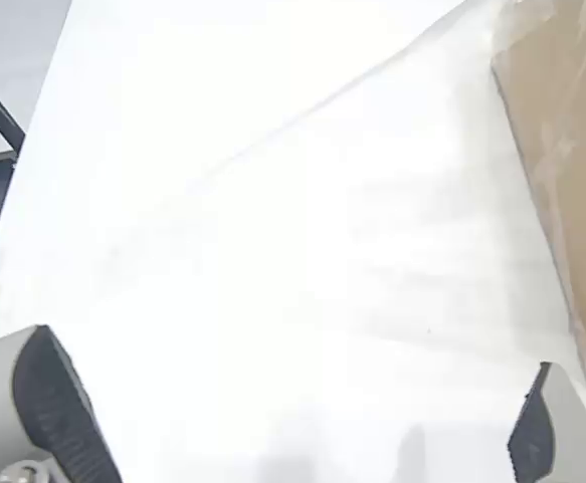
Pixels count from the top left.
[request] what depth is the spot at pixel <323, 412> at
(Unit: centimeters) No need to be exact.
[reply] 22 cm.
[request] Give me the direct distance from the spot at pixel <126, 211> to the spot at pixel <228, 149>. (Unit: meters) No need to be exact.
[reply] Roughly 0.08 m.
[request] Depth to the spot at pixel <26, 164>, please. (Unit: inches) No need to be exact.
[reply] Approximately 14 in.
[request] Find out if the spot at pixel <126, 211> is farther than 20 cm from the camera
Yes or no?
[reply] Yes.
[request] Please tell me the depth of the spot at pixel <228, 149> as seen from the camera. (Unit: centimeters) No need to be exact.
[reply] About 33 cm from the camera.
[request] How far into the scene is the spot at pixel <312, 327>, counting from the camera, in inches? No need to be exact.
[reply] I'd say 10 in.
